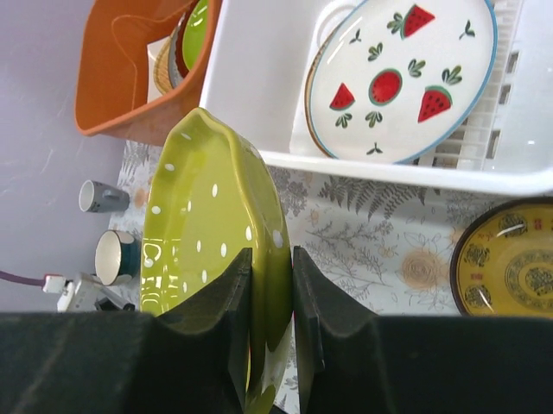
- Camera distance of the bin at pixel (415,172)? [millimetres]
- 224 millimeters
